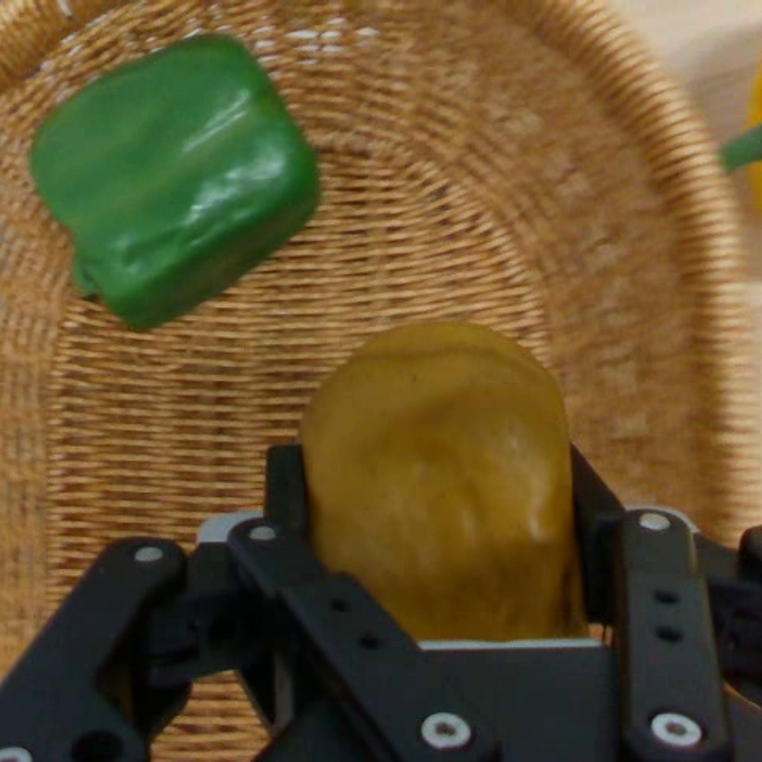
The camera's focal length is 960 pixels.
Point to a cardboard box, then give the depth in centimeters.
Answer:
Not in the image.
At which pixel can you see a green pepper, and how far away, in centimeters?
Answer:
(176, 176), 27.4 cm
